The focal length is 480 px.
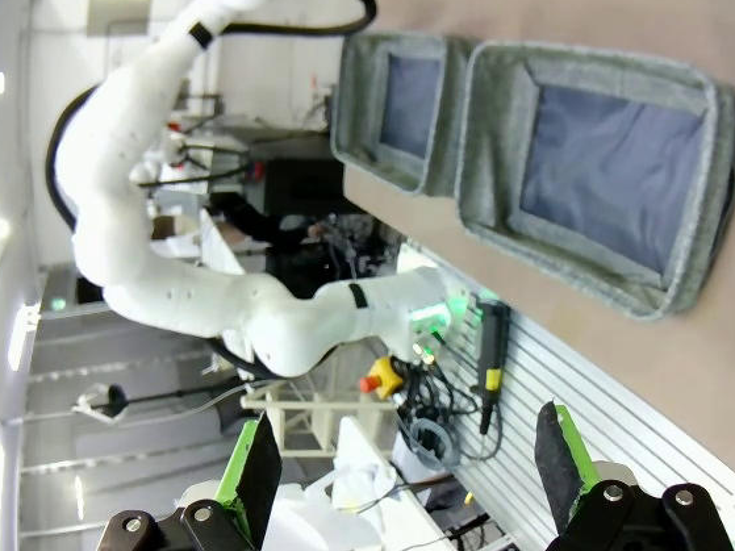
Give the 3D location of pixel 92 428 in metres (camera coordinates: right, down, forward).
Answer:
(-2.098, 1.131, 3.139)

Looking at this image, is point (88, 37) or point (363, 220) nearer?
point (363, 220)

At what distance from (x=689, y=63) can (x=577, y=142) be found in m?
0.159

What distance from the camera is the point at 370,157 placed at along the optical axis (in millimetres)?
847

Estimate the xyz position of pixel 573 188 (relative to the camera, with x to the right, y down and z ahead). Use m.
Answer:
(0.226, -0.098, 0.495)

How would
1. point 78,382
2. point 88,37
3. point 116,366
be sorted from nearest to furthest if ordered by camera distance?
1. point 78,382
2. point 116,366
3. point 88,37

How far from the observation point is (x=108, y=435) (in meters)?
3.119

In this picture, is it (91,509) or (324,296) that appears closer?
(324,296)

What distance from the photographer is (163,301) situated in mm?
682

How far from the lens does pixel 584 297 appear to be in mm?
506

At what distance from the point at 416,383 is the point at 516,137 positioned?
646 mm

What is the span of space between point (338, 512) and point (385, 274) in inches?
67.55

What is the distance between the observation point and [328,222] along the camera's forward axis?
283.6cm

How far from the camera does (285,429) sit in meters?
2.472

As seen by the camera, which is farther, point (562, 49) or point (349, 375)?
point (349, 375)

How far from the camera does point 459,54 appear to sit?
0.558 metres

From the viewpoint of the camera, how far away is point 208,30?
58.0 centimetres

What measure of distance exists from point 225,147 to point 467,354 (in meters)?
1.545

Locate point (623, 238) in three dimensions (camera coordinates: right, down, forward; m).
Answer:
(0.261, -0.040, 0.446)

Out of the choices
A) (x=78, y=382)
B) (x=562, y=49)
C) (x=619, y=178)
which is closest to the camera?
(x=562, y=49)

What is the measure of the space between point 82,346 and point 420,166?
4319 millimetres

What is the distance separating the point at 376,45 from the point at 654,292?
616 mm

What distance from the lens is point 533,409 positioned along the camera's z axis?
77.5cm
